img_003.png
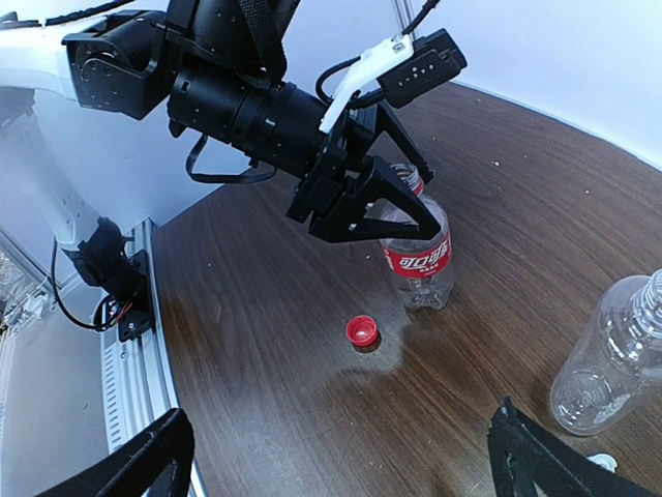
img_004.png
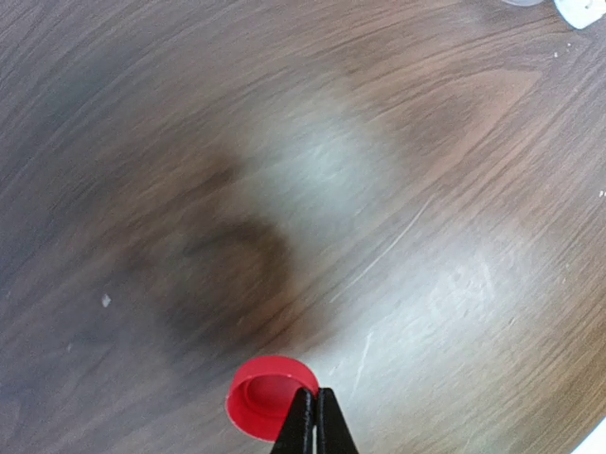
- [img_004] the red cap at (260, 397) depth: 4 in
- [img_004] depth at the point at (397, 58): 5 in
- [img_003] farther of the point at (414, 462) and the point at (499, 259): The point at (499, 259)
